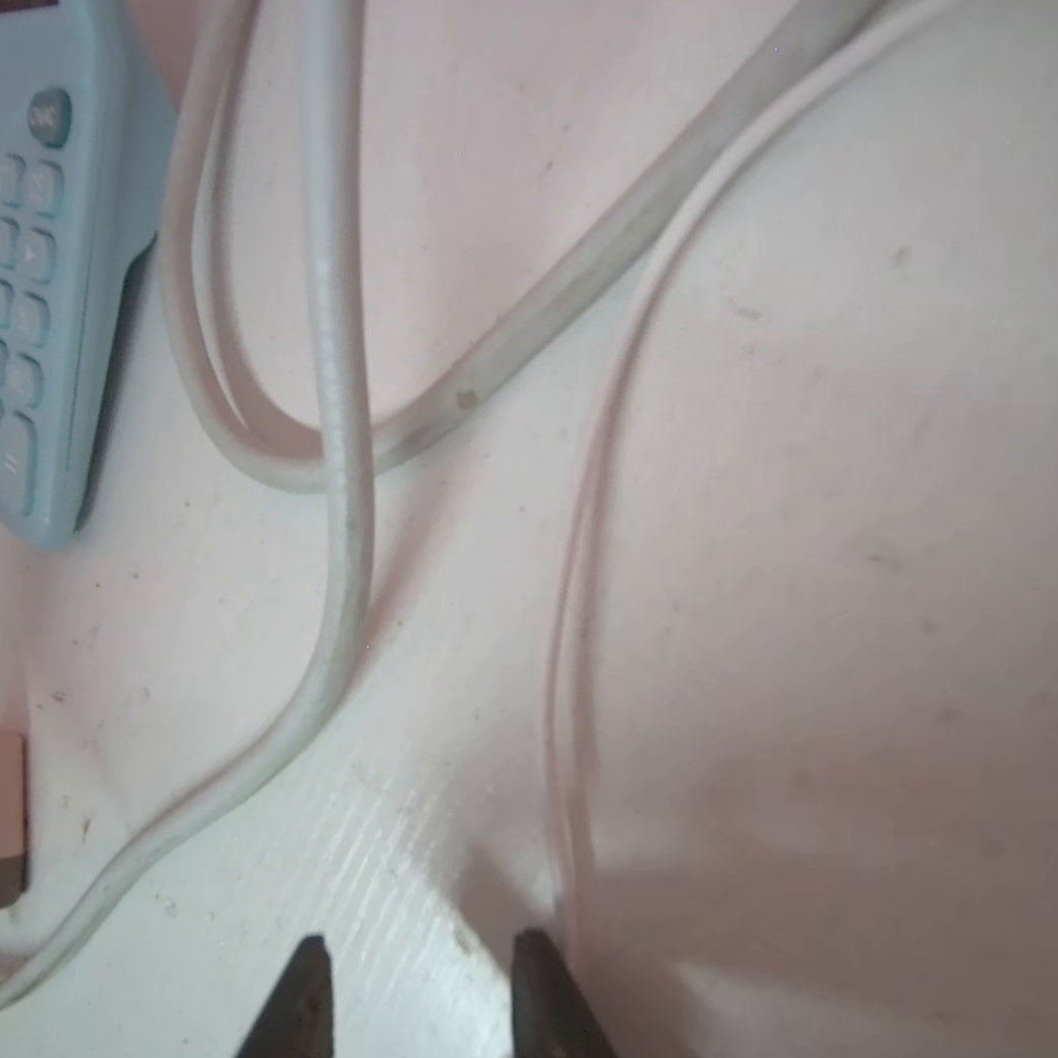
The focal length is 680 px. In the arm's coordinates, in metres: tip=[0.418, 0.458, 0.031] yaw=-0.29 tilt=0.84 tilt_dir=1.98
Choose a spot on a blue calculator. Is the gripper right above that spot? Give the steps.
Blue calculator: pixel (48, 109)
Where the gripper would land: (483, 943)
Gap right in the image ≈ -0.095 m
Gap up in the image ≈ 0.160 m
Image right, in the arm's axes = (cos(yaw), sin(yaw)) = (cos(-0.29), sin(-0.29)) = (0.958, -0.286)
Image up, in the arm's axes = (-sin(yaw), cos(yaw)) = (0.286, 0.958)
Move = gap right · image right + gap up · image up = -0.095 · (0.958, -0.286) + 0.160 · (0.286, 0.958) = (-0.045, 0.180) m
New position = tip + move = (0.418, 0.458) + (-0.045, 0.180) = (0.373, 0.638) m
Distance to move = √((-0.045)² + 0.180²) = 0.186 m
Lined up (within 0.02 m)? 0.186 ≥ 0.02, so no
